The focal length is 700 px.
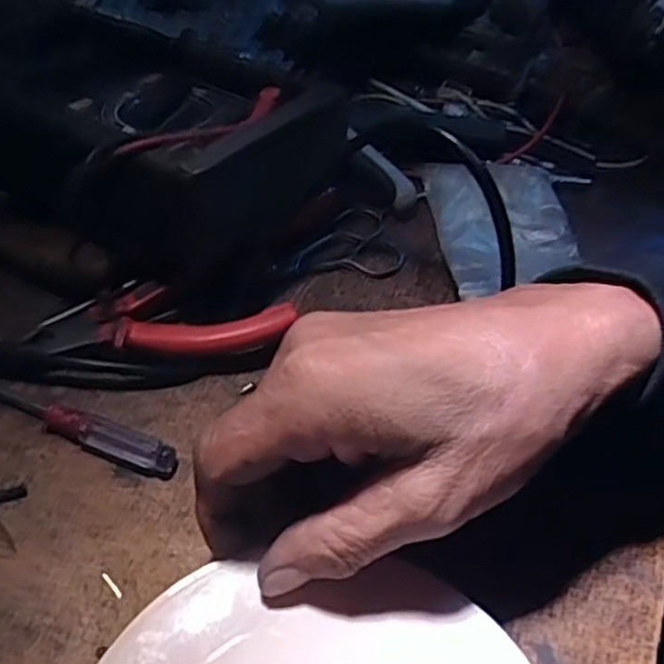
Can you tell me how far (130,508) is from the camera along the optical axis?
0.262 meters

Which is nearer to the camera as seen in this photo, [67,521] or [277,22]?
[67,521]

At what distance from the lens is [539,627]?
0.252m

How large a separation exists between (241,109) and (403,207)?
0.102m

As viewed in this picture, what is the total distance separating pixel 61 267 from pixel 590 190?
11.43 inches

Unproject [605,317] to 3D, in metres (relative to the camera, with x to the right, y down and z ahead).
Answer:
(0.084, -0.004, 0.223)

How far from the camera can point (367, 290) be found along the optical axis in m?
0.347

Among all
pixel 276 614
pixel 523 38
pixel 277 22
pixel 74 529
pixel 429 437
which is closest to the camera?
pixel 429 437

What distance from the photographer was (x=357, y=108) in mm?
405

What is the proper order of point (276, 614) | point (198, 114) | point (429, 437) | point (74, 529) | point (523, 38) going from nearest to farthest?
point (429, 437) < point (276, 614) < point (74, 529) < point (198, 114) < point (523, 38)

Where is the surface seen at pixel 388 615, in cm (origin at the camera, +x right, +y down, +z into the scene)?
(1.9, 9.4, 22.9)

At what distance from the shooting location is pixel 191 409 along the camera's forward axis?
0.292 m

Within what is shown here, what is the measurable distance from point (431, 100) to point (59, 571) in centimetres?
34.2

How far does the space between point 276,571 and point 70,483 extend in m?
0.099

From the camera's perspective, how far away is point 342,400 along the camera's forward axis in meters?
0.194

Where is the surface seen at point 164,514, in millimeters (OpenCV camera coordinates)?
(-65, 70, 263)

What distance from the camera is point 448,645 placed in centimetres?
22.5

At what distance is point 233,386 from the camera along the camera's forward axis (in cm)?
30.4

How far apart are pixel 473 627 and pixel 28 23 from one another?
1.337 feet

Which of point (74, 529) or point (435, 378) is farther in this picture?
point (74, 529)

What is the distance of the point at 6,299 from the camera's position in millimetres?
320

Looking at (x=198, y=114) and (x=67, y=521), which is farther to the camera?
(x=198, y=114)

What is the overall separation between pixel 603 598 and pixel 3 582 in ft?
0.720
